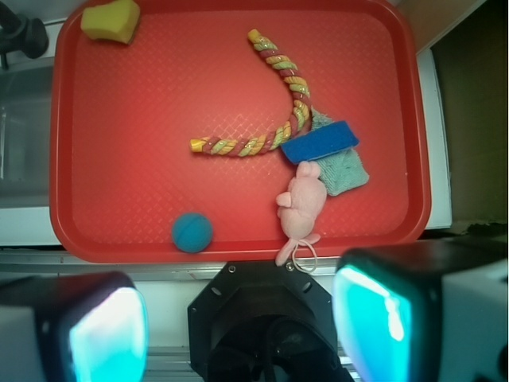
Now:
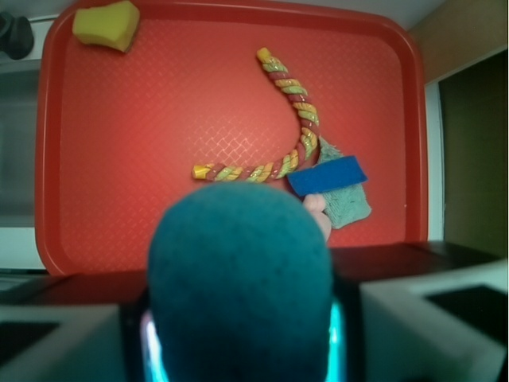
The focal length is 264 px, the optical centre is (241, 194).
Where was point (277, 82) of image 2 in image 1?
[268, 59]
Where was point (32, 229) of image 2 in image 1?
[47, 208]
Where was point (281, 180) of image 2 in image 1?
[276, 150]
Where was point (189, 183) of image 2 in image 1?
[188, 158]
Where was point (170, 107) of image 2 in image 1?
[169, 89]
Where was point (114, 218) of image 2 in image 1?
[120, 193]
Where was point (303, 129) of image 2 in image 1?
[295, 101]
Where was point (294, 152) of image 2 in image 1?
[287, 123]
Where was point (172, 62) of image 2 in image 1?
[170, 49]
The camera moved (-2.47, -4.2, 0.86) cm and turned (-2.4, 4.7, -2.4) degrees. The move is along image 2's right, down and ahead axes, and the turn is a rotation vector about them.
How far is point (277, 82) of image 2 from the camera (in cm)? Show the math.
Same point in image 1: (268, 59)
Lens distortion: small
With the camera's turn undone = (268, 59) rotated by (2.4, -4.7, 2.4) degrees = (253, 46)
Disparity in y = 46 - 82 = -36 px
Pixels from centre = 46 - 194 = -148 px
Depth = (focal length · move down - pixels from centre · move ahead) / disparity = (264 · (-4.2) - (-148) · 0.86) / (-36) = (-1108.8 - (-127.28)) / (-36) = -981.52 / (-36) = 27.3 cm
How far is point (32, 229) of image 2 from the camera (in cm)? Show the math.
Same point in image 1: (47, 208)
Lens distortion: too large to triangulate
Depth ≈ 25.0 cm
